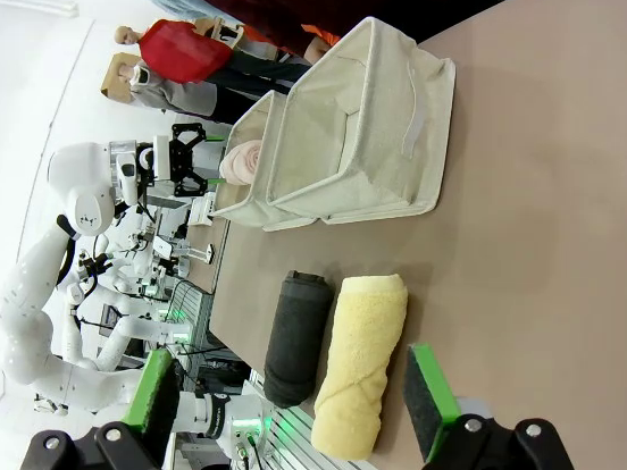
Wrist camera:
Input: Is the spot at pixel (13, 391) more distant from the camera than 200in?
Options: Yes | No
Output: No
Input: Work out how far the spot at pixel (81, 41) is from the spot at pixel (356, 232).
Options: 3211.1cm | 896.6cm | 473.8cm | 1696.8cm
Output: 473.8cm
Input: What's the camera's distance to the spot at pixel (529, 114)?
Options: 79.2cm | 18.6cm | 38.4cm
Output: 38.4cm
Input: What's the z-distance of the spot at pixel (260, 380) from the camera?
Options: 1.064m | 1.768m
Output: 1.064m
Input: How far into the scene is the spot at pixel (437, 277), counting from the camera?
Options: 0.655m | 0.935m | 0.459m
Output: 0.459m
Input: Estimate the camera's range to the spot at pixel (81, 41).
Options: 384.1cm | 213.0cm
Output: 384.1cm
